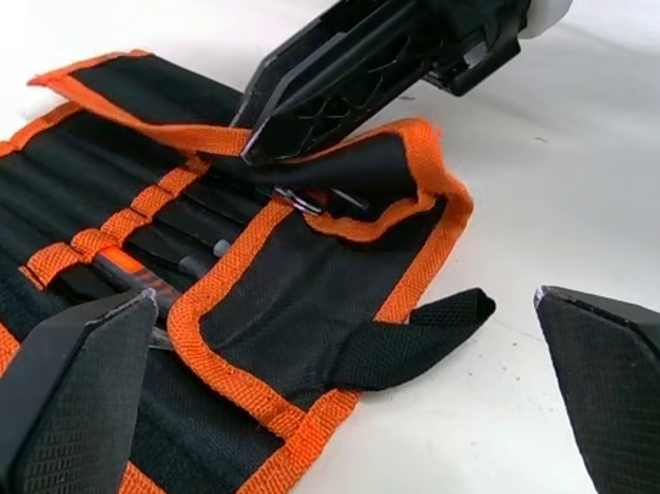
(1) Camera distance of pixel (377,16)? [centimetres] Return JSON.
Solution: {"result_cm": 17.8}
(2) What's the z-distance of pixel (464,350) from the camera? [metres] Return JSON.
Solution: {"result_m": 0.168}
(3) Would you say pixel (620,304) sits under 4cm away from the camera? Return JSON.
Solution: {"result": false}
